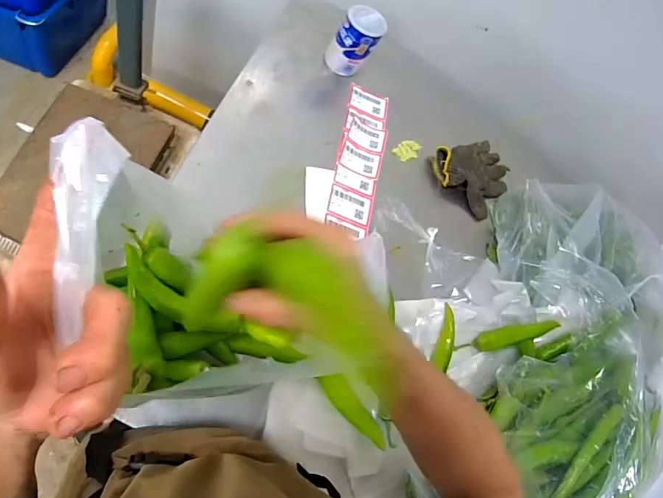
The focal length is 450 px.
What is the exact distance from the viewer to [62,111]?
0.855 meters

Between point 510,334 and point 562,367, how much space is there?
0.129 m

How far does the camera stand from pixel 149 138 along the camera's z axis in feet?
3.150

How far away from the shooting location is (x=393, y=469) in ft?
1.945

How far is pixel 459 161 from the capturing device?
2.486 feet

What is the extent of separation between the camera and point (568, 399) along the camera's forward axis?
535 mm

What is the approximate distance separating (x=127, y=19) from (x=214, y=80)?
0.580 m

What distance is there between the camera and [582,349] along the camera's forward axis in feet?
1.844

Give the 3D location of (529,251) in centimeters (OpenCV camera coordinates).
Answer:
(34.7, -0.1, 72.8)

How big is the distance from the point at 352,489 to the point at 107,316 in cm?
50.8

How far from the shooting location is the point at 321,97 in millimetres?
734

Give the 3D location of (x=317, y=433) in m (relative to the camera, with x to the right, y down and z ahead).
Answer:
(-0.010, 0.236, 0.552)

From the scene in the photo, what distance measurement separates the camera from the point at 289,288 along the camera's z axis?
0.269 metres

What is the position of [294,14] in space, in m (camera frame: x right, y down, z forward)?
(-0.046, -0.435, 0.762)

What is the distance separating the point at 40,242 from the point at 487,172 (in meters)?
0.774

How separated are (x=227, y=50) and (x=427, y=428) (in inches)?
44.00

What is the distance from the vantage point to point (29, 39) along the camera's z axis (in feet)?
3.668
